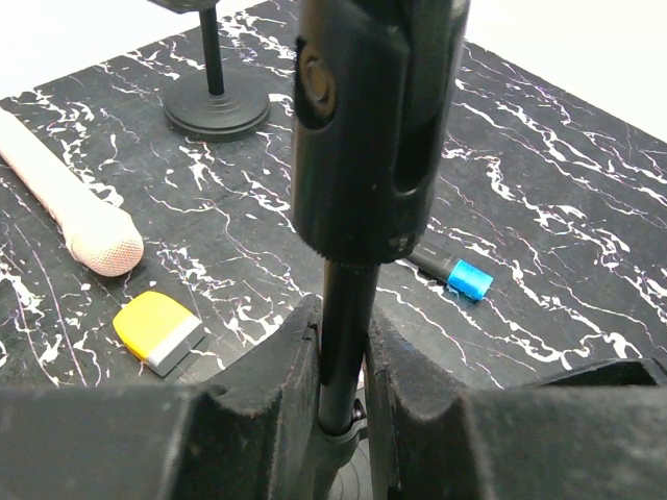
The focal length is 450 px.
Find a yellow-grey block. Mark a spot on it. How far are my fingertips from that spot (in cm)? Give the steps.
Where the fingertips would meet: at (342, 308), depth ≈ 14.9 cm
Yellow-grey block: at (157, 330), depth ≈ 30.6 cm
Ahead = object depth - fingertip depth = 30.6 - 14.9 = 15.7 cm
Right of the fingertips ≈ -12.8 cm
Down from the fingertips ≈ 3.4 cm
Straight-line distance = √(ahead² + right² + down²) = √(15.7² + (-12.8)² + 3.4²) = 20.5 cm
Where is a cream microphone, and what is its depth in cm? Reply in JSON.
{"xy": [60, 202], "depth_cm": 34.4}
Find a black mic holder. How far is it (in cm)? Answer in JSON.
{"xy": [348, 303], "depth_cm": 10.0}
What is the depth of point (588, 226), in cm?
45.8
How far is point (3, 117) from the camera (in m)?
0.405
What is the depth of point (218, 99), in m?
0.473
